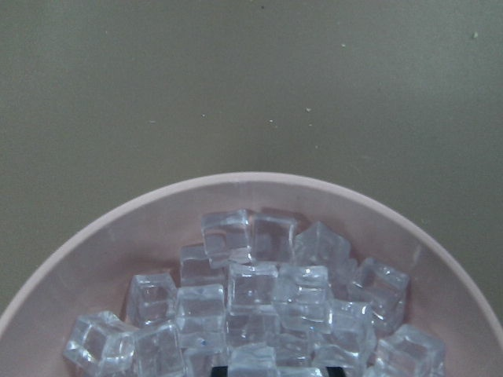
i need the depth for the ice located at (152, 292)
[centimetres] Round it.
19
